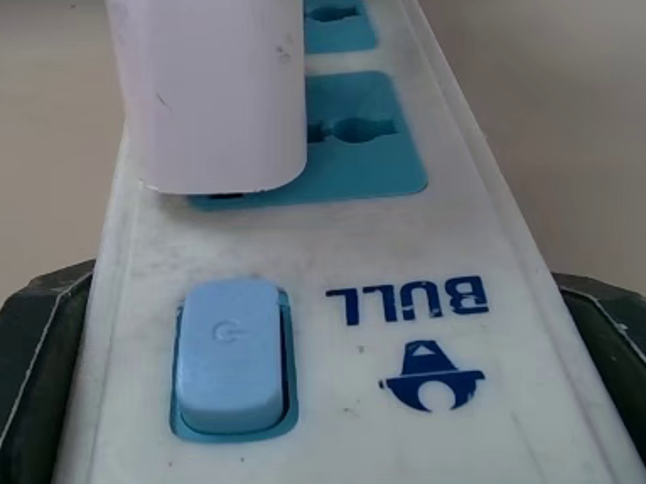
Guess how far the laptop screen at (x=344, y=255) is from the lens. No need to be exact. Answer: not in this picture
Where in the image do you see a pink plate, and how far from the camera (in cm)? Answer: no pink plate visible
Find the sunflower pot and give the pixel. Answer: not in this picture
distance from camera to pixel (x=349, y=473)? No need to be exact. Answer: about 6 centimetres
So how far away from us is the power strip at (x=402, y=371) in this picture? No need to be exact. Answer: about 7 centimetres
